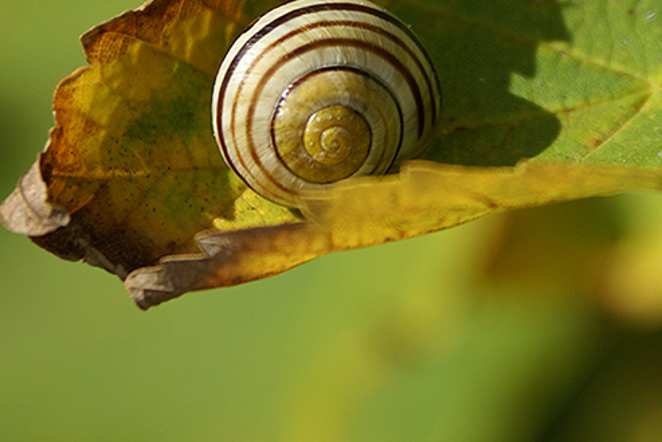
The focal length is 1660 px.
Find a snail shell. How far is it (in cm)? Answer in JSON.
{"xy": [322, 97], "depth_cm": 15.2}
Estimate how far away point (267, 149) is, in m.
0.145
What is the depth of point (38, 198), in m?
0.137
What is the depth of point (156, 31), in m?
0.141
